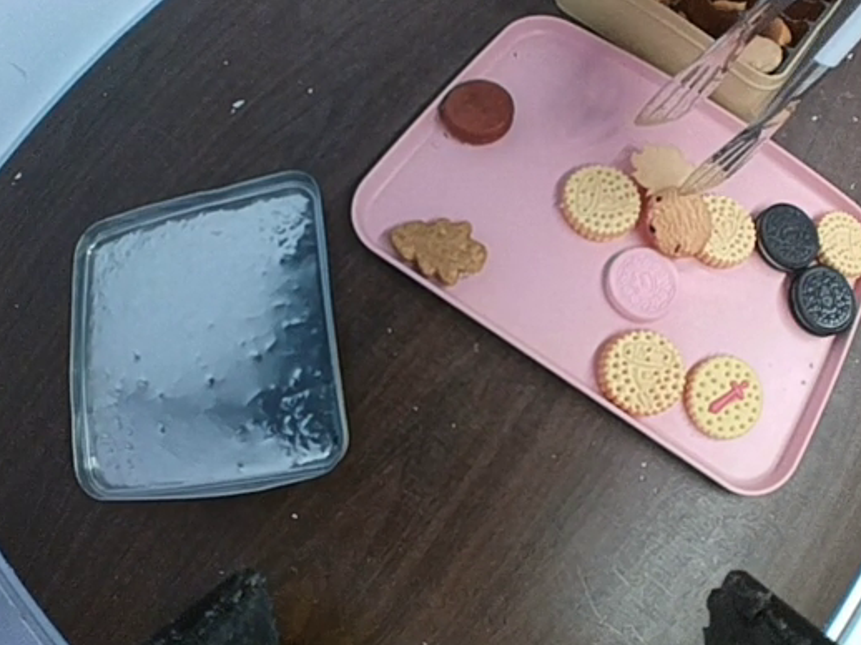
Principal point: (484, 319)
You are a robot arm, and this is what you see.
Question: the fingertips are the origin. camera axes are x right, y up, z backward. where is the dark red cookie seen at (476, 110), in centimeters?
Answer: (-0.6, 18.4, -24.1)

